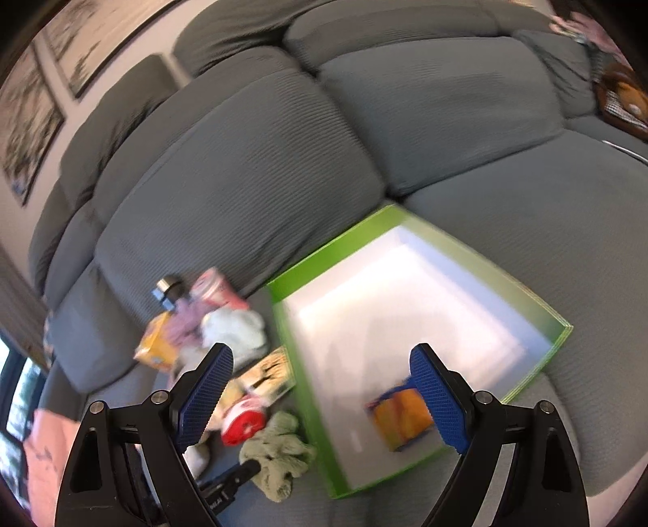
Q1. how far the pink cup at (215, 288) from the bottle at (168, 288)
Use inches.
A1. My estimate is 4.4 in.

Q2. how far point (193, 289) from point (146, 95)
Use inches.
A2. My estimate is 23.5 in.

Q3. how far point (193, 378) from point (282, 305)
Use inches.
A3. My estimate is 9.4 in.

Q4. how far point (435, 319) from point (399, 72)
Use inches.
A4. My estimate is 17.8 in.

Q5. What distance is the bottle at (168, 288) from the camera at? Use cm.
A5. Its depth is about 42.0 cm.

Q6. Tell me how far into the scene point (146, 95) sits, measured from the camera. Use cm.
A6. Its depth is about 43.3 cm.

